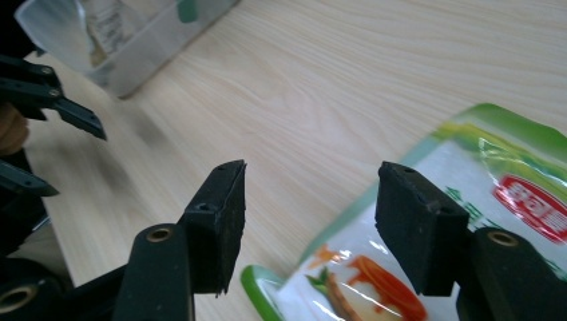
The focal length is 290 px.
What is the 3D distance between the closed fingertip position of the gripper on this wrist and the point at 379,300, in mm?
68

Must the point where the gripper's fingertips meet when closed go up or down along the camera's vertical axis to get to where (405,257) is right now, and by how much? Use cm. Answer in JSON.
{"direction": "down", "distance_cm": 2.0}

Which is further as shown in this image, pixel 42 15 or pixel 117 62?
pixel 42 15

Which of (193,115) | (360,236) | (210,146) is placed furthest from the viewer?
(193,115)

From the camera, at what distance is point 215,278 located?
0.071 meters

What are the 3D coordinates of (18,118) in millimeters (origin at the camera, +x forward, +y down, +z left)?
(266, -39, 244)

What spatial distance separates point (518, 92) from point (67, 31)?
50.2 centimetres

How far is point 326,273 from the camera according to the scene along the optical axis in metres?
0.146

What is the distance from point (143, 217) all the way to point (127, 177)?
0.182 feet

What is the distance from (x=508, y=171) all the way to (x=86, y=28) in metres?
0.379

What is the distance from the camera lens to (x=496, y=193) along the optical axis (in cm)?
16.1

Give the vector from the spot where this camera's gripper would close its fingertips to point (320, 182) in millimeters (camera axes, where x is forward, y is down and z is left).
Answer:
(110, 10, -20)

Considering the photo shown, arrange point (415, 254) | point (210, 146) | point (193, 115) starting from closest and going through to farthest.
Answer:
point (415, 254)
point (210, 146)
point (193, 115)

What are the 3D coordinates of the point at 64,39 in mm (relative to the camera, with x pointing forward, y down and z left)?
(380, -160, 288)

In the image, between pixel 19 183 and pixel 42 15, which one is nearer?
pixel 19 183

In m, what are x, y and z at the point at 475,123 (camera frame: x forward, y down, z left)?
(0.190, -0.024, -0.127)

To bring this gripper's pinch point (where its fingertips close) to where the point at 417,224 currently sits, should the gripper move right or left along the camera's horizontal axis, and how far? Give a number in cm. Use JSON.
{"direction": "right", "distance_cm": 2.6}

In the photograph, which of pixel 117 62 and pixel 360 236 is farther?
pixel 117 62

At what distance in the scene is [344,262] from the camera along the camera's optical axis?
0.146m

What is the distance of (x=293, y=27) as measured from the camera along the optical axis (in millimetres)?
326

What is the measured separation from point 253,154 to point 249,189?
3.3 centimetres

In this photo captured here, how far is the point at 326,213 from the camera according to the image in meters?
0.209

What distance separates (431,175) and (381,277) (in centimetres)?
7.2

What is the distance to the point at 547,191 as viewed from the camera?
151 millimetres

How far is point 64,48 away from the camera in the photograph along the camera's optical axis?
0.377m

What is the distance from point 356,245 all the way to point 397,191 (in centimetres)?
7.3

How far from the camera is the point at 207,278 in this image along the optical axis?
0.234ft
